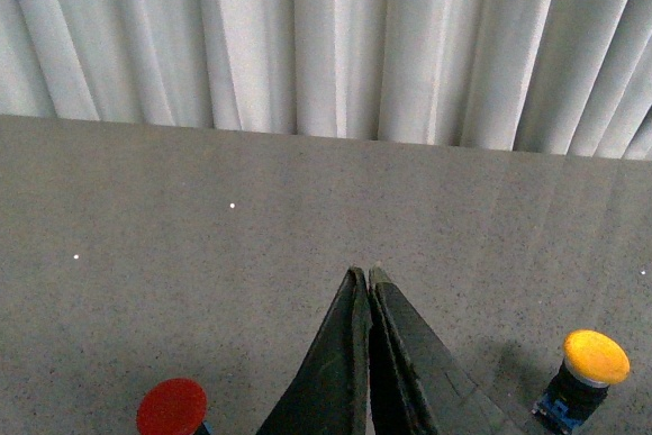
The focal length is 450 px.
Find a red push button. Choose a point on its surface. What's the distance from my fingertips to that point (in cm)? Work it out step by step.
Where the fingertips would meet: at (362, 282), depth: about 10.2 cm
Red push button: at (172, 410), depth: about 23.4 cm
Forward = object depth - fingertip depth = 23.4 - 10.2 = 13.2 cm
Right of the fingertips: about -8.8 cm
Down from the fingertips: about 9.6 cm
Distance = sqrt(forward^2 + right^2 + down^2) = sqrt(13.2^2 + (-8.8)^2 + 9.6^2) = 18.5 cm
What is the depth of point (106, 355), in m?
0.363
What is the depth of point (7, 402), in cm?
32.6
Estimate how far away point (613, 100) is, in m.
0.623
